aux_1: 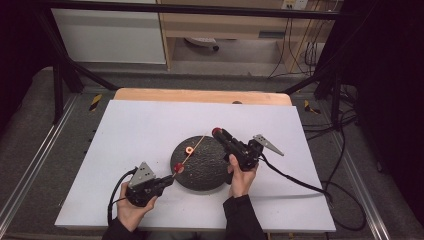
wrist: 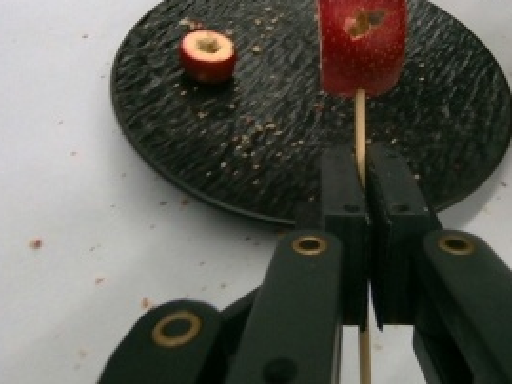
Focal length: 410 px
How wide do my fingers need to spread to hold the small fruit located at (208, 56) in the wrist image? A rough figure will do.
Approximately 3 cm.
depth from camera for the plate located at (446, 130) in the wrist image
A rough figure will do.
Approximately 21 cm.
